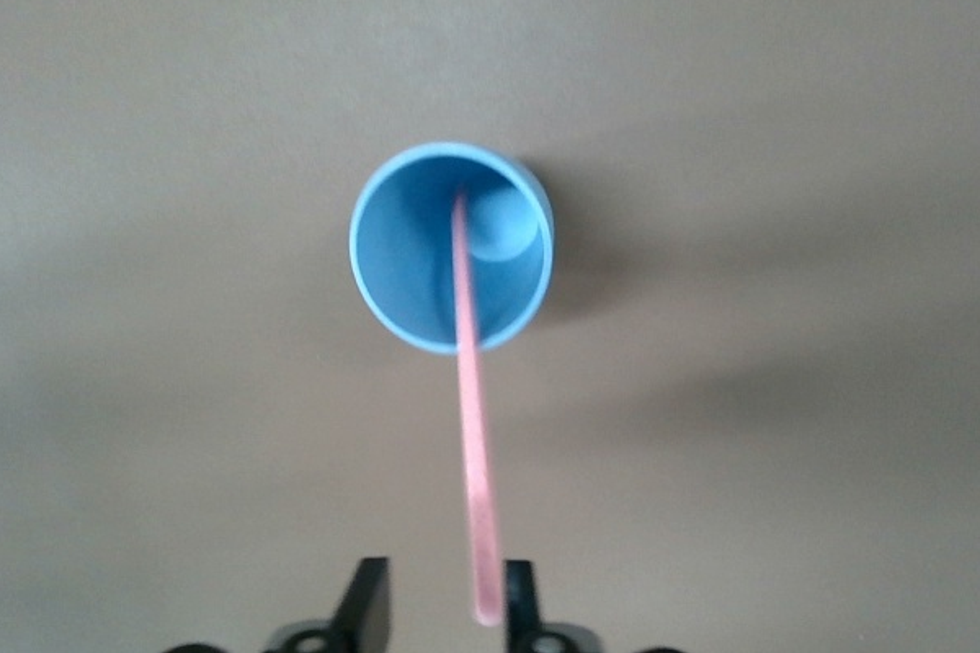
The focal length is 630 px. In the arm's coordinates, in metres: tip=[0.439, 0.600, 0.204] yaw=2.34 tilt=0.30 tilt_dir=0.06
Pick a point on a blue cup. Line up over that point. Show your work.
Blue cup: pixel (400, 217)
Going straight down, the gripper lands at: (471, 539)
Offset right in the picture ≈ -0.054 m
Offset up in the picture ≈ 0.080 m
Picture right, in the arm's axes = (cos(yaw), sin(yaw)) = (cos(2.34), sin(2.34)) = (-0.696, 0.718)
Picture up, in the arm's axes = (-sin(yaw), cos(yaw)) = (-0.718, -0.696)
Move = offset right · picture right + offset up · picture up = -0.054 · (-0.696, 0.718) + 0.080 · (-0.718, -0.696) = (-0.020, -0.094) m
Target = tip + move = (0.439, 0.600) + (-0.020, -0.094) = (0.419, 0.506) m
Distance to move = √((-0.020)² + (-0.094)²) = 0.096 m
Lined up to begin with (within 0.02 m)? 0.096 ≥ 0.02, so no
